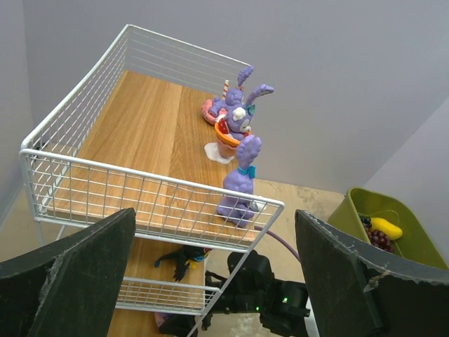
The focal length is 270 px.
How much approach distance remains between the fingertips and the purple bunny toy @ (239,184)? No need to be exact. -> 0.08 m.
Am I to the right of the purple bunny toy @ (239,184), meaning I should slide left? -> No.
